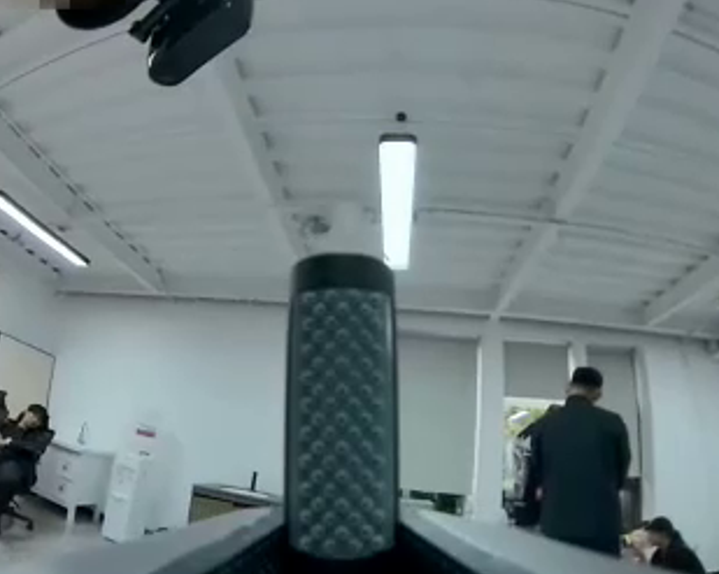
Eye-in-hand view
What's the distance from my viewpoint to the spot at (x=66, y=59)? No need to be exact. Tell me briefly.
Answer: The spot at (x=66, y=59) appears at a camera distance of 149 cm.
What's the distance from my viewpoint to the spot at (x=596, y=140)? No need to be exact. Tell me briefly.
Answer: The spot at (x=596, y=140) appears at a camera distance of 156 cm.
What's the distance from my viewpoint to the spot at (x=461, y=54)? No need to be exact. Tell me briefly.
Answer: The spot at (x=461, y=54) appears at a camera distance of 149 cm.
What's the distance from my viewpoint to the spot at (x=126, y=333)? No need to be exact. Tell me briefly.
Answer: The spot at (x=126, y=333) appears at a camera distance of 362 cm.
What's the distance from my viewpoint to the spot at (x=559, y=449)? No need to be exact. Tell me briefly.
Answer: The spot at (x=559, y=449) appears at a camera distance of 145 cm.
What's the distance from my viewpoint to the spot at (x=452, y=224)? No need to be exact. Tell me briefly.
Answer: The spot at (x=452, y=224) appears at a camera distance of 259 cm.
